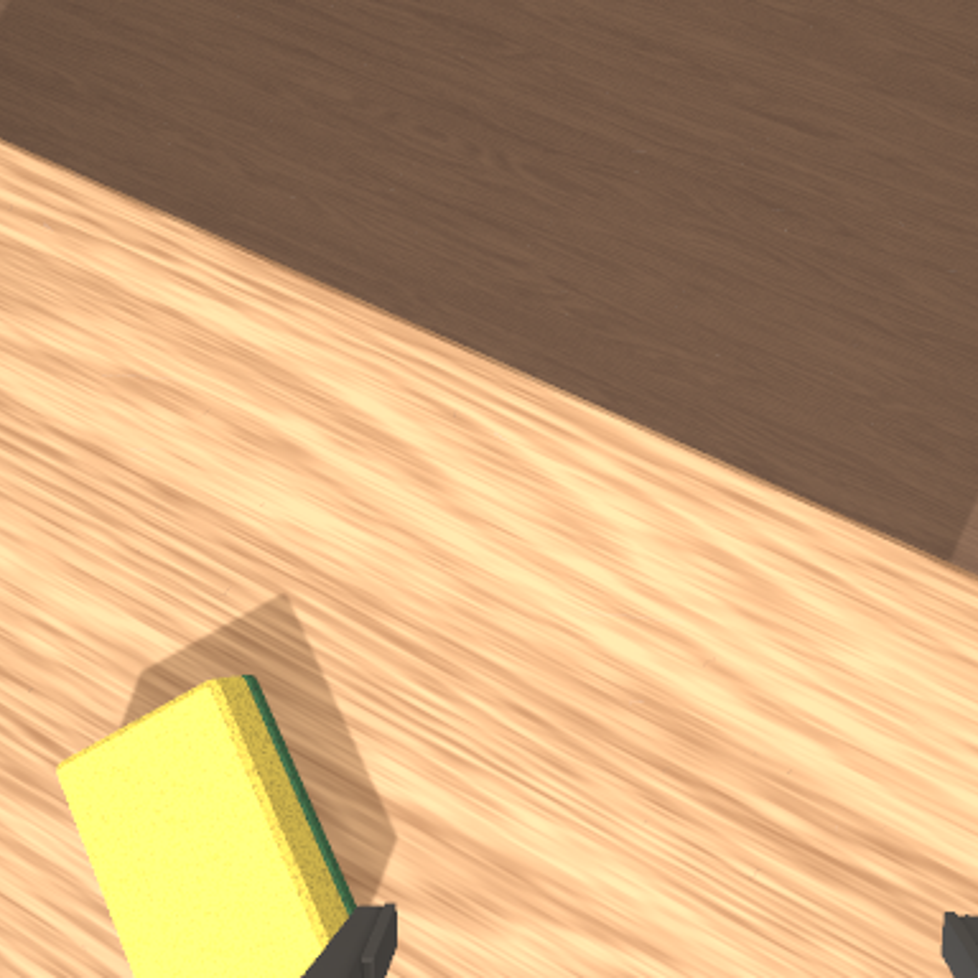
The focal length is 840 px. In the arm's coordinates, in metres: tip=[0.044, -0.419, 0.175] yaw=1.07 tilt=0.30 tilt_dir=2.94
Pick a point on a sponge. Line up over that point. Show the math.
Sponge: pixel (207, 839)
Going straight down, the gripper lands at: (676, 798)
Error right in the picture ~ -0.132 m
Error up in the picture ~ -0.009 m
Picture right, in the arm's axes = (cos(yaw), sin(yaw)) = (cos(1.07), sin(1.07)) = (0.480, 0.877)
Picture up, in the arm's axes = (-sin(yaw), cos(yaw)) = (-0.877, 0.480)
Move = error right * picture right + error up * picture up = -0.132 * (0.480, 0.877) + (-0.009) * (-0.877, 0.480) = (-0.055, -0.120) m
New position = tip + move = (0.044, -0.419) + (-0.055, -0.120) = (-0.011, -0.539) m
Length of the move = sqrt((-0.055)**2 + (-0.120)**2) = 0.132 m
Already lined up (within 0.02 m)? 0.132 >= 0.02, so no
